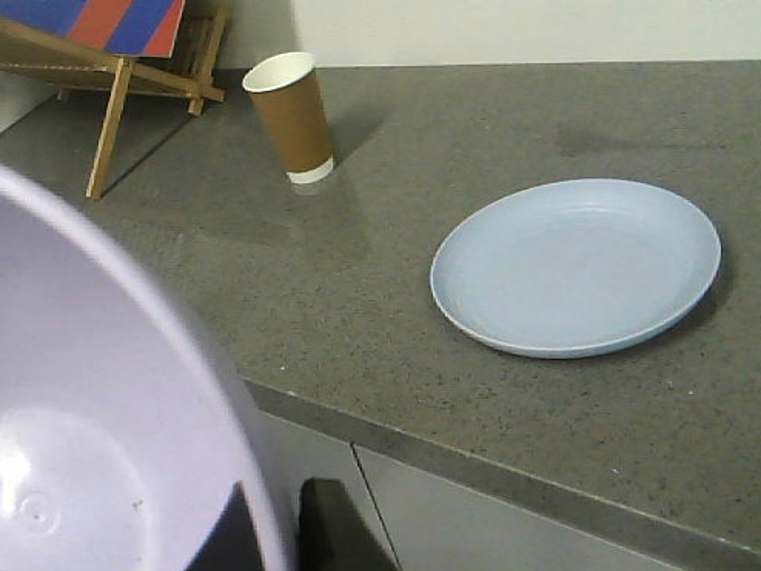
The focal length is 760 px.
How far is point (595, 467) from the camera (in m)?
0.521
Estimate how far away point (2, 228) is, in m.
0.130
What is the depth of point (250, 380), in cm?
69.7
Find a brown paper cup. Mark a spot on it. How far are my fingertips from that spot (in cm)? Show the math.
Where the fingertips would meet: at (289, 533), depth ≈ 12.0 cm
Brown paper cup: at (282, 83), depth ≈ 91.6 cm
Ahead = object depth − fingertip depth = 91.6 − 12.0 = 79.6 cm
Right of the fingertips ≈ -0.7 cm
Down from the fingertips ≈ -34.6 cm
Total distance = √(ahead² + right² + down²) = √(79.6² + (-0.7)² + (-34.6)²) = 86.8 cm
